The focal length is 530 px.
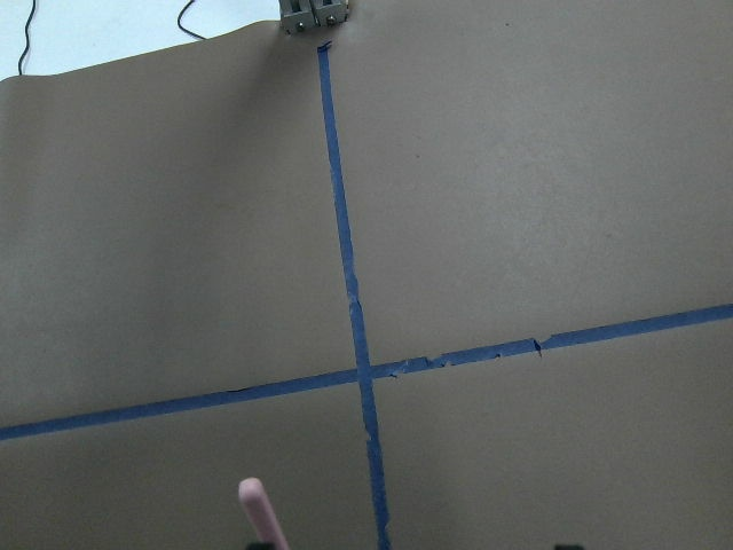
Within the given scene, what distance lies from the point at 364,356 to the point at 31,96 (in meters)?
0.49

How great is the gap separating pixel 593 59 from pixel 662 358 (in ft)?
0.93

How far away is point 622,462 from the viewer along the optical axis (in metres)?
0.34

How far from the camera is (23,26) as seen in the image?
2.741 feet

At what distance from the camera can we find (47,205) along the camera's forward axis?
1.697ft

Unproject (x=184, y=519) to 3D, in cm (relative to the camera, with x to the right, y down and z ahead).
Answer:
(-12.8, 17.2, 37.0)

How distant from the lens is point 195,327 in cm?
43.4

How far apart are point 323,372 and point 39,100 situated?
46.4 centimetres

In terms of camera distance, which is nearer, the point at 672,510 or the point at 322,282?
the point at 672,510

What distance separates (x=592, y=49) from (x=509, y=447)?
0.37 metres

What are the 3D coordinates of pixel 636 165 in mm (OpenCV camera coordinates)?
(219, -88, 432)

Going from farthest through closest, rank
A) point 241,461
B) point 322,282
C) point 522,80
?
1. point 522,80
2. point 322,282
3. point 241,461

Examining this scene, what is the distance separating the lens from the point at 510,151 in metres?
0.46

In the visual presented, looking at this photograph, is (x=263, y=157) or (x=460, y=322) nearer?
(x=460, y=322)

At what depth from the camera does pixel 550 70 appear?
1.605 ft

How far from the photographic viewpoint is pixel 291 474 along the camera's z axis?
14.61 inches

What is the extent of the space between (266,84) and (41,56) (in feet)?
1.59

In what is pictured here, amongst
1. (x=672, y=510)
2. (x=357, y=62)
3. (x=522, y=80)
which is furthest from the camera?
(x=357, y=62)

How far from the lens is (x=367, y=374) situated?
0.39m

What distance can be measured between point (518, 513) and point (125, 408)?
0.980 ft

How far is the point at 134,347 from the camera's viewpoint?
435 mm

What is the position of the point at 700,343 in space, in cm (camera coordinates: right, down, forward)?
(22.9, 4.8, 36.5)

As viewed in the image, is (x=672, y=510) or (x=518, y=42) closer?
(x=672, y=510)
